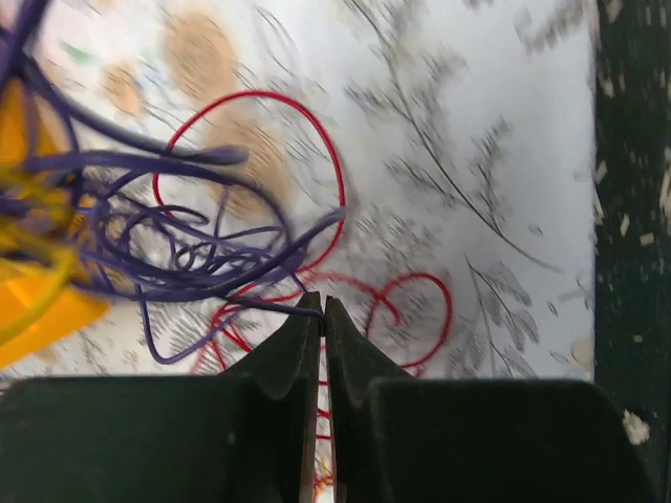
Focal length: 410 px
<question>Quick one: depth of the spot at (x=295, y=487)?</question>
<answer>6.6 cm from the camera.</answer>
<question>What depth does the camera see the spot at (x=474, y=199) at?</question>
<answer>The spot at (x=474, y=199) sits about 12.9 cm away.</answer>
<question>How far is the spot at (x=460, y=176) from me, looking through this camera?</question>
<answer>About 12.7 cm from the camera.</answer>
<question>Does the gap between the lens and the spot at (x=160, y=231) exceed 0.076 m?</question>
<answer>yes</answer>
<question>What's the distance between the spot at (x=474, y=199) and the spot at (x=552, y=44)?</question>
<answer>It's about 4.6 cm.</answer>
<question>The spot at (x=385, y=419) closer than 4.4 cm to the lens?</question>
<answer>yes</answer>
